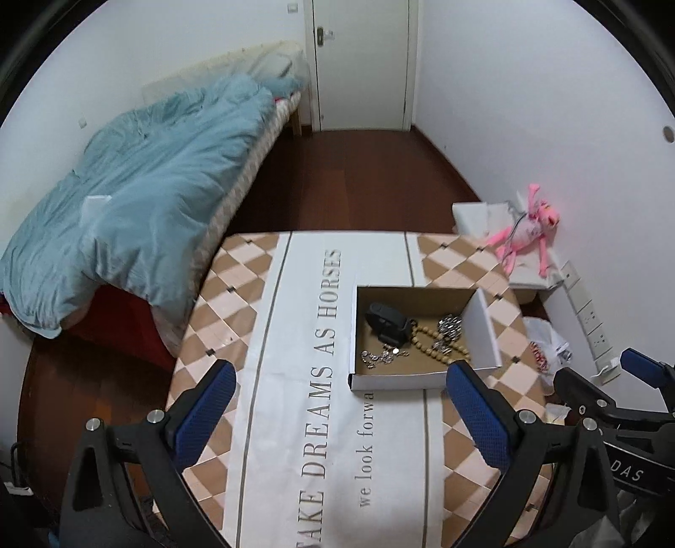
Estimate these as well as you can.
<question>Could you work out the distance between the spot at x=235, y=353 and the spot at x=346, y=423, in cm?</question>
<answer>Close to 18.6 cm.</answer>
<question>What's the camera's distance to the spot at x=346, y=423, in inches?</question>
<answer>It's roughly 11.4 in from the lens.</answer>
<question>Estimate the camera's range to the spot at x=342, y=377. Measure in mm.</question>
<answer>Roughly 329 mm from the viewpoint.</answer>
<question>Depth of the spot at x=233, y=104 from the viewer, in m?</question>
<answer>Roughly 0.952 m.</answer>
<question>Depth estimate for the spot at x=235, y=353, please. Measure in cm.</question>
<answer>Somewhere near 35.0 cm.</answer>
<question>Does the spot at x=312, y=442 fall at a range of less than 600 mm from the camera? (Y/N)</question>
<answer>Y</answer>
